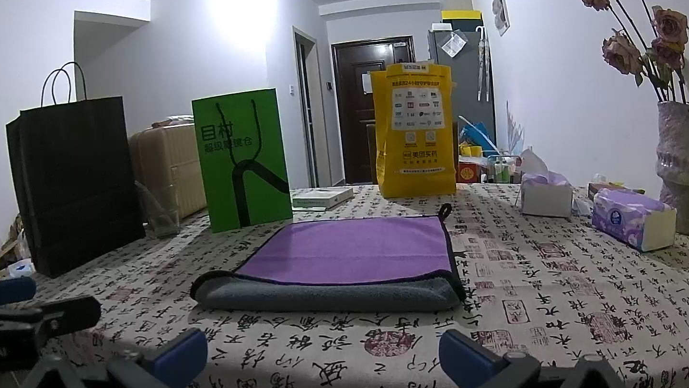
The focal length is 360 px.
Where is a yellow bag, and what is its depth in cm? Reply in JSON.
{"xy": [412, 95], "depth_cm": 69.2}
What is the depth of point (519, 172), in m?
1.991
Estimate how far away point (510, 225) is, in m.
0.541
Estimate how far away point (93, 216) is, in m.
0.597
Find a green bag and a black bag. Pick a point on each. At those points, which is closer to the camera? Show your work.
Green bag: pixel (239, 139), depth ≈ 64.7 cm
Black bag: pixel (69, 152), depth ≈ 52.9 cm
Comparison: 52.9 < 64.7
Closer: black bag
